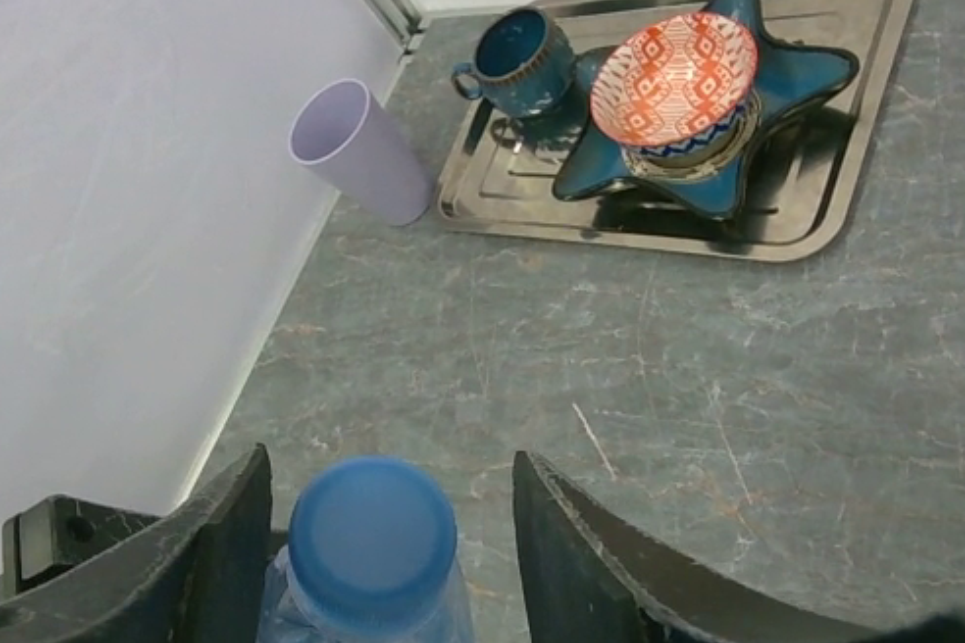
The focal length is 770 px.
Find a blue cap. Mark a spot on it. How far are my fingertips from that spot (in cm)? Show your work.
Where the fingertips would meet: pixel (392, 469), depth ≈ 14.9 cm
Blue cap: pixel (373, 536), depth ≈ 14.2 cm
Forward = object depth − fingertip depth = 14.2 − 14.9 = -0.7 cm
Right of the fingertips ≈ -0.3 cm
Down from the fingertips ≈ 1.2 cm
Distance = √(forward² + right² + down²) = √((-0.7)² + (-0.3)² + 1.2²) = 1.4 cm
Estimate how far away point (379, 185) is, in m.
0.685
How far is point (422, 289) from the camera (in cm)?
69.6
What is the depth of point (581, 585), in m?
0.093
